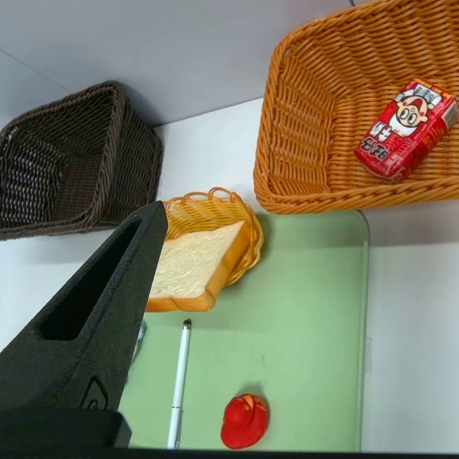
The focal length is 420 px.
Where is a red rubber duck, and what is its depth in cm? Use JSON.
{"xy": [245, 424], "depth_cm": 36.3}
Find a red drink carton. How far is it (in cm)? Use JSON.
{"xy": [415, 122], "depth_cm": 35.9}
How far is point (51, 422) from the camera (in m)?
0.057
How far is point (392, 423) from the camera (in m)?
0.334
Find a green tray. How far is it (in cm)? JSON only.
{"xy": [279, 336], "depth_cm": 40.9}
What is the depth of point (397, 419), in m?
0.333
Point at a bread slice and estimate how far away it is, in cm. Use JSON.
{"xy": [199, 255], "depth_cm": 41.4}
